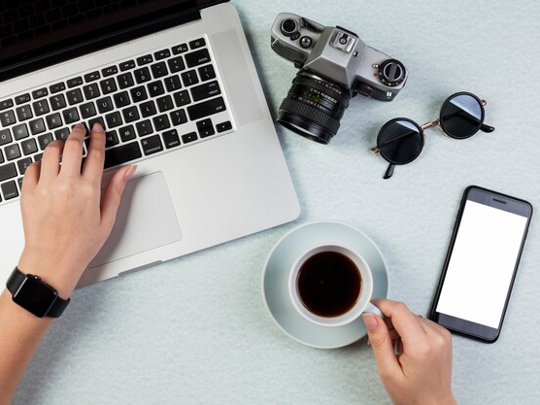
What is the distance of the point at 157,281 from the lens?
78 cm

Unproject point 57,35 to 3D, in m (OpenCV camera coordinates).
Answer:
(-0.28, -0.22, 0.74)

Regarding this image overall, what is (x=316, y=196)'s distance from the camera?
777 mm

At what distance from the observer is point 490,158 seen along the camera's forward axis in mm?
782

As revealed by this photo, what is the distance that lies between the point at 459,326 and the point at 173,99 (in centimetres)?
48

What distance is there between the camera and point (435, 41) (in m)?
0.79

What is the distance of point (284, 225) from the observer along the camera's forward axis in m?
0.78

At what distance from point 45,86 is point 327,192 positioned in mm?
407

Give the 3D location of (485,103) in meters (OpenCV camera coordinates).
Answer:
(0.29, -0.14, 0.78)

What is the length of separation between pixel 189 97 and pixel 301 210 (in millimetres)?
213

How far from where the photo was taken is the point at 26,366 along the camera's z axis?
2.44 feet

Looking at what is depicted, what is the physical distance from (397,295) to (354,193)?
150 millimetres

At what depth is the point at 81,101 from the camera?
750 mm

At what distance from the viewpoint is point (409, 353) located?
676mm

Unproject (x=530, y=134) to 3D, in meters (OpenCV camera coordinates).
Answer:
(0.36, -0.09, 0.79)

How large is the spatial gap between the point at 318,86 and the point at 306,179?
13 cm

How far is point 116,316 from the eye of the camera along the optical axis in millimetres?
780

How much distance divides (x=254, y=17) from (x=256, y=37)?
0.09 feet
